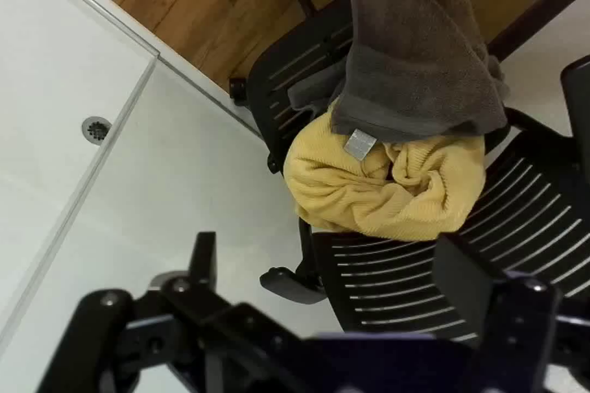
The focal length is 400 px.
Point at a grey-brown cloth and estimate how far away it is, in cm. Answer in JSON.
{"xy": [411, 82], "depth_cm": 72.8}
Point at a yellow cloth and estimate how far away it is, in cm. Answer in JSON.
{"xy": [373, 202], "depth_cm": 85.1}
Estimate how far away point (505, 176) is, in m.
0.809
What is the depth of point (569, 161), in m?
0.723
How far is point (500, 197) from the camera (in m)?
0.793
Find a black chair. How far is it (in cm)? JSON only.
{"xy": [384, 290], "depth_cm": 79.9}
